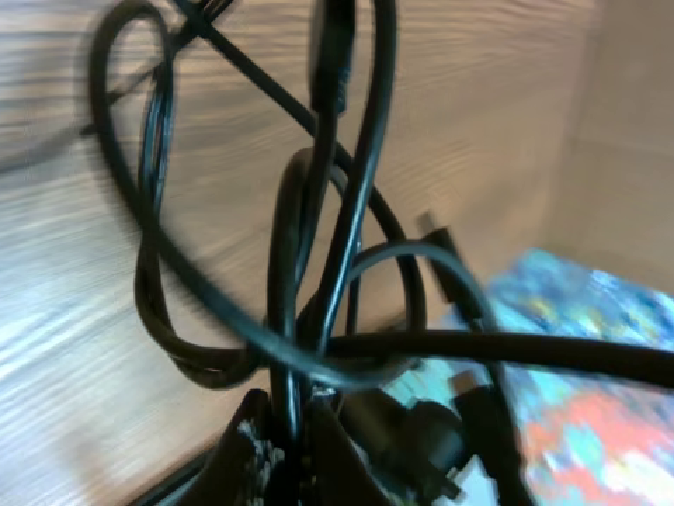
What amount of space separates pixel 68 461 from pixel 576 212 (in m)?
0.825

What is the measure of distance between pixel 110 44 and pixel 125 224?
107 mm

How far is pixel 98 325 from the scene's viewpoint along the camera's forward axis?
295 mm

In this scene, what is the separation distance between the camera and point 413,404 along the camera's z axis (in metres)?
0.450

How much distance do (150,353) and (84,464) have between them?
0.097 m

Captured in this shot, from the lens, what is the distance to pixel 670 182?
72.1cm

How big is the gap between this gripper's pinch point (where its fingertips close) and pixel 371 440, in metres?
0.344

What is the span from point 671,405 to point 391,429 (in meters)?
0.759

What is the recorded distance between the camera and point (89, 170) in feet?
0.839

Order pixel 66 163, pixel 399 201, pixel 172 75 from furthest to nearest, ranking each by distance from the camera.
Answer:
pixel 399 201 > pixel 172 75 > pixel 66 163

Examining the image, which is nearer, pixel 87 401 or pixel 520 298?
pixel 87 401

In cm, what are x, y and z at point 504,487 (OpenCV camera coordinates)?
(13.4, 18.8, 37.8)

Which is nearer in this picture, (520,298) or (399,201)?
(399,201)

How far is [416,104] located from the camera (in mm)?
462

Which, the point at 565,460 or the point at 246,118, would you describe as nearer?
the point at 246,118

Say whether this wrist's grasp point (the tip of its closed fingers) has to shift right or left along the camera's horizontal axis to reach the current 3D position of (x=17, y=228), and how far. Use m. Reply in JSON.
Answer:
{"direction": "left", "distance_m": 0.168}

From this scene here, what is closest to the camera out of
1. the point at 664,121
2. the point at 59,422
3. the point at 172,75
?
the point at 172,75

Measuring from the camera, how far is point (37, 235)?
24.7 cm

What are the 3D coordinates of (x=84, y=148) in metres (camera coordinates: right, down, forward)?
(-0.145, -0.060, 0.249)

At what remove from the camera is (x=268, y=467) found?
83 millimetres

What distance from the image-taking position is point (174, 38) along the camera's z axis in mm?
265

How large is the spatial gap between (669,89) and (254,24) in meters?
0.647

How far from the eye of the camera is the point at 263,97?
328 mm

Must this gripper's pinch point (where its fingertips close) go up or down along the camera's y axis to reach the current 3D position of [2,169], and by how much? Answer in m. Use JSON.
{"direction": "up", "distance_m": 0.078}

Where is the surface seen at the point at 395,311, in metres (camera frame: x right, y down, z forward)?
(0.071, 0.073, 0.582)

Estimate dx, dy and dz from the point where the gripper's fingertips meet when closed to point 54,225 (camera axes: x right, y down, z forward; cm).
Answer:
(-15.6, -5.0, 15.7)

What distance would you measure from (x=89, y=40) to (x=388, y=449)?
0.374 metres
